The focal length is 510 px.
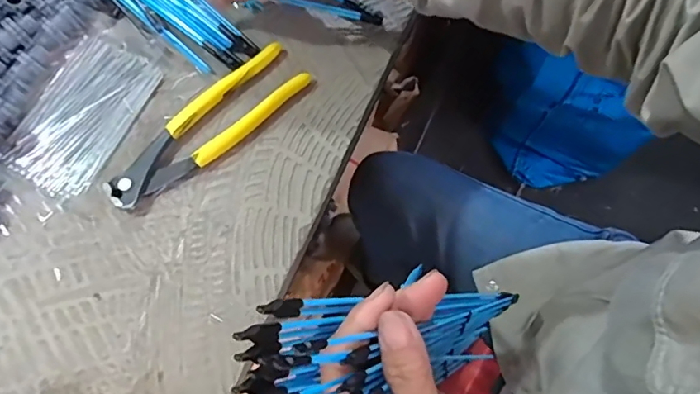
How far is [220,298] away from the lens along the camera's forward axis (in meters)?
0.357

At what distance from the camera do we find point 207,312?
0.356 meters

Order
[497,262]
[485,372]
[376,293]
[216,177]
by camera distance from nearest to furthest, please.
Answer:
[376,293] < [216,177] < [497,262] < [485,372]

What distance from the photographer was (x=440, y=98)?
42.01 inches

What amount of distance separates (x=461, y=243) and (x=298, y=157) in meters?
0.240

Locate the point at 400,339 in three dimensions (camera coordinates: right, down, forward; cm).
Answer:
(2.3, 6.5, 23.2)

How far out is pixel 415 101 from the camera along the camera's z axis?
3.561ft

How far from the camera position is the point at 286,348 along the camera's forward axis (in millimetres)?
231

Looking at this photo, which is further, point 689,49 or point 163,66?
point 163,66

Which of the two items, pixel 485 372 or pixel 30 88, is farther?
pixel 485 372

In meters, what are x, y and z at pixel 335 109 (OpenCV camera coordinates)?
(-0.011, -0.067, 0.393)

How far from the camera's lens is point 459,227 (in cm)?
54.6

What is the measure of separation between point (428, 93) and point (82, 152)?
783 mm

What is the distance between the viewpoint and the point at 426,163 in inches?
22.66

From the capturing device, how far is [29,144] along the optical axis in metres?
0.399

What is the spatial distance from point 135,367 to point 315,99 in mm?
228

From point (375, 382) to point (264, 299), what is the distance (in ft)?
0.456

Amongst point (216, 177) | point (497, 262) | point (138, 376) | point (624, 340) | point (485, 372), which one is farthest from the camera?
point (485, 372)

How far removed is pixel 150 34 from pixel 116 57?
0.032 meters

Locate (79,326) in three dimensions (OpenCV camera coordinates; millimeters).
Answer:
(-186, 89, 359)

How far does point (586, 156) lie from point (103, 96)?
94.8cm

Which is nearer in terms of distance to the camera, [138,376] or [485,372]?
[138,376]

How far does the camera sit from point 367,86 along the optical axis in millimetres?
393
